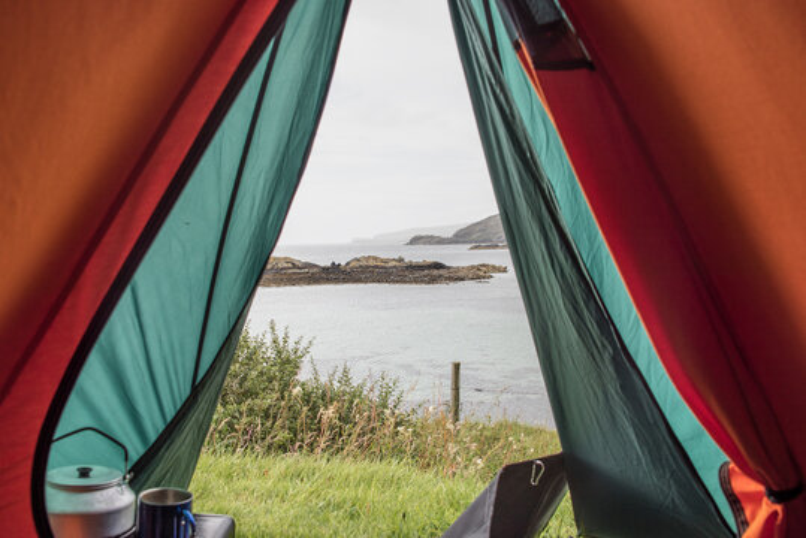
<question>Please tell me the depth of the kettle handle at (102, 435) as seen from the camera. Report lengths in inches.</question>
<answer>That's 63.9in.</answer>
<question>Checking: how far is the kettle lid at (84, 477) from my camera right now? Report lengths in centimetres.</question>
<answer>It's roughly 150.1cm from the lens.</answer>
